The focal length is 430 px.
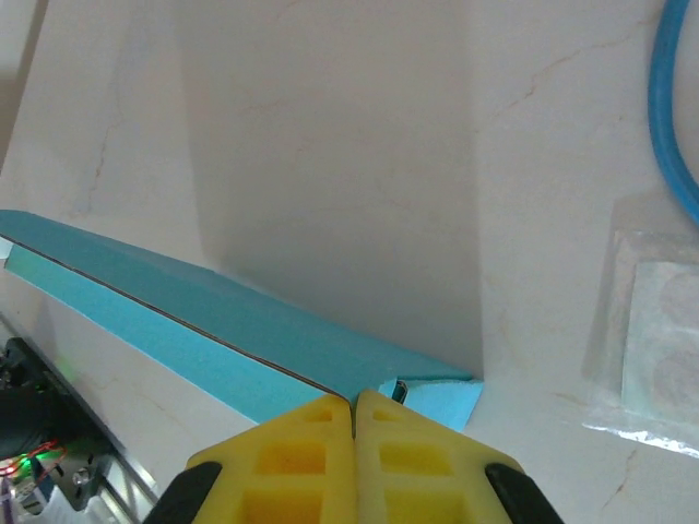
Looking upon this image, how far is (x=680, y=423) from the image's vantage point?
0.17 meters

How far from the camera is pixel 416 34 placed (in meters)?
0.25

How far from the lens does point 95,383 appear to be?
0.39m

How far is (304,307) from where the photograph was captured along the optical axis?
276mm

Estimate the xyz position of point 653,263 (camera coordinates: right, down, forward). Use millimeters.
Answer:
(132, 1, 183)

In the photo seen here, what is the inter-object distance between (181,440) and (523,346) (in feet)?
0.85

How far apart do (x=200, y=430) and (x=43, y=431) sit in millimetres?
188

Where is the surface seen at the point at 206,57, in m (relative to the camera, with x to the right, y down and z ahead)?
(-0.112, -0.164, 0.341)

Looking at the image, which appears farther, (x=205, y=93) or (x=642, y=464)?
(x=205, y=93)

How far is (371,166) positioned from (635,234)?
0.460 feet

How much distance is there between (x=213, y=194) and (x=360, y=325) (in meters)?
0.16

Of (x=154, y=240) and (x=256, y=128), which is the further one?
(x=154, y=240)

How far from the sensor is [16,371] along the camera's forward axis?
17.33 inches

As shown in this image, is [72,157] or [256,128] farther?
[72,157]

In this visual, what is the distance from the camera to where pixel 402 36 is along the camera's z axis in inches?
10.03

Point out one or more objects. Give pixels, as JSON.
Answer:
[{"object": "clear plastic packet", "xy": [655, 340]}, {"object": "box", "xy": [220, 317]}, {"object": "blue cable", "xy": [667, 121]}]

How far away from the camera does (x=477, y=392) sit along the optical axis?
0.690 feet

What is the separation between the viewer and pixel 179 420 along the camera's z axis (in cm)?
32.8
